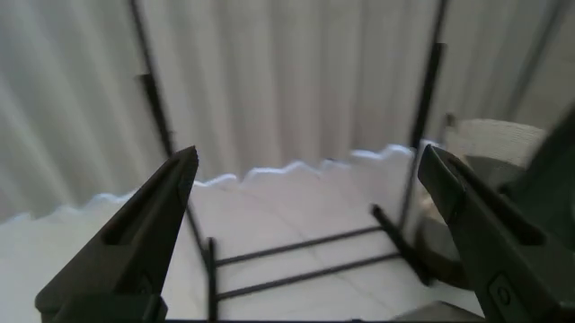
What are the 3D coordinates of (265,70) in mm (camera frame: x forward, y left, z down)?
(1307, 94, -420)

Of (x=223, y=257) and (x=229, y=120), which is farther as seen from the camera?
(x=229, y=120)

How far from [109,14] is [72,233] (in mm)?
933

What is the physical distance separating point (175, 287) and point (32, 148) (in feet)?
2.89

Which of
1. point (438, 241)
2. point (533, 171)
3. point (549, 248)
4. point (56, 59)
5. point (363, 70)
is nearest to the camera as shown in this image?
point (549, 248)

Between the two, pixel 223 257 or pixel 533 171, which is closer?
pixel 533 171

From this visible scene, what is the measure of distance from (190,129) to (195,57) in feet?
1.09

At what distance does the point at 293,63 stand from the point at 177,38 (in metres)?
0.50

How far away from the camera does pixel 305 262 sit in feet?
3.63

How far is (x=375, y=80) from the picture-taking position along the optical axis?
144.7 cm

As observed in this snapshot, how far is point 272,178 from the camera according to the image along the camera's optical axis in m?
1.56

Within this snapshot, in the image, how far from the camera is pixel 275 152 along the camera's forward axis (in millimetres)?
1546

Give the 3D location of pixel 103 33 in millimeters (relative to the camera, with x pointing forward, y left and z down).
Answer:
(1067, 678, -485)

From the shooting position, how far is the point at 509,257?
5.01 inches

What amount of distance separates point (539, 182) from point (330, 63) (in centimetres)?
94.3

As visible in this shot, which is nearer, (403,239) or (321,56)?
(403,239)

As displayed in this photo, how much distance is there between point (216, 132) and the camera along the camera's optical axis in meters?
1.42

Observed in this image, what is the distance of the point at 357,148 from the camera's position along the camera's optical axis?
1.67 meters

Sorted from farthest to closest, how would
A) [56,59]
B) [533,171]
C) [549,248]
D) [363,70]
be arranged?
[363,70], [56,59], [533,171], [549,248]

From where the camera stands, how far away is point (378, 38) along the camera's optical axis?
4.384 ft

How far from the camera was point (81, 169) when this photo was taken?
135.2cm

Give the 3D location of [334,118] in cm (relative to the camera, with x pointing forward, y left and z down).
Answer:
(151.0, -24.9, -23.3)

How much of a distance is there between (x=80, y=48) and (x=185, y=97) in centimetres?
41.4
